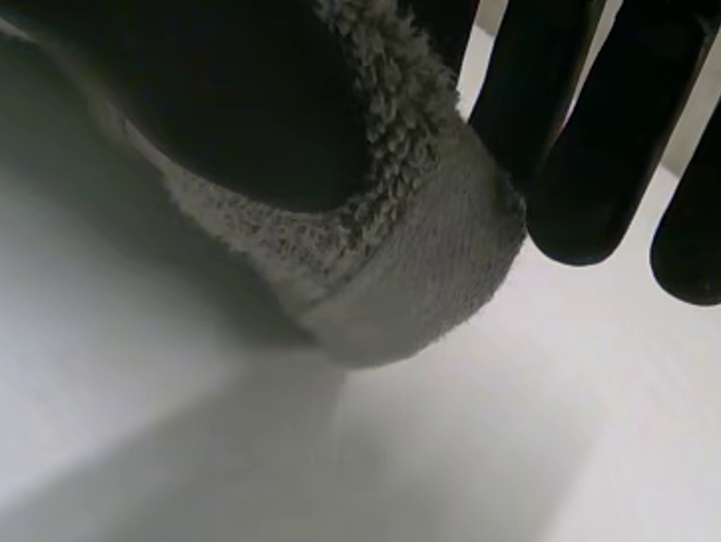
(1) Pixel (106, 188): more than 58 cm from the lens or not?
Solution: nope
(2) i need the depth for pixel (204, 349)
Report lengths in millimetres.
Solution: Pixel (204, 349) sits about 209 mm away.
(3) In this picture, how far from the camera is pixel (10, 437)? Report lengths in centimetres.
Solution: That's 16.5 cm.
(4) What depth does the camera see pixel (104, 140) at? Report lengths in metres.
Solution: Close to 0.259 m.
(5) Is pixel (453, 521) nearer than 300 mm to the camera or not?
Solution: yep
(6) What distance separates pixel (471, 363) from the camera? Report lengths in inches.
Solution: It's roughly 10.3 in from the lens.
